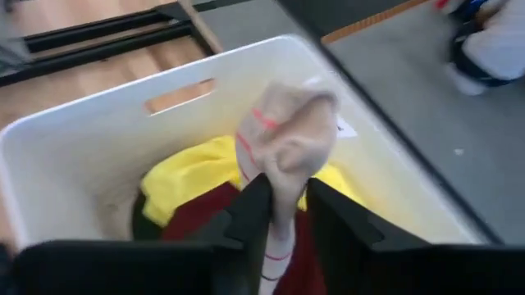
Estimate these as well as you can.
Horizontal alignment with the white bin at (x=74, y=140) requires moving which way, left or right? Horizontally, the white bin at (x=74, y=140) is offset from the gripper to the left.
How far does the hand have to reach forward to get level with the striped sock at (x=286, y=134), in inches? The forward offset of the striped sock at (x=286, y=134) from the gripper's fingertips along the approach axis is 0.2 in.
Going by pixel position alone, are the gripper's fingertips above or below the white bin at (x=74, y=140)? The gripper's fingertips appear below the white bin at (x=74, y=140) in the photo.
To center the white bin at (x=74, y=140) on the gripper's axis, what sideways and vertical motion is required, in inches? The in-plane displacement from the gripper axis to the white bin at (x=74, y=140) amounts to 7.2 in left and 0.9 in down.
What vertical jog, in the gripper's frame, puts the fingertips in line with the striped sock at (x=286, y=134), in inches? The gripper's vertical error to the striped sock at (x=286, y=134), expressed in its own frame, is 0.9 in up.
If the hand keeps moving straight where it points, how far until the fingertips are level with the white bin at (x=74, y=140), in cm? For the fingertips to be even with the white bin at (x=74, y=140), the arm must advance 13.1 cm.
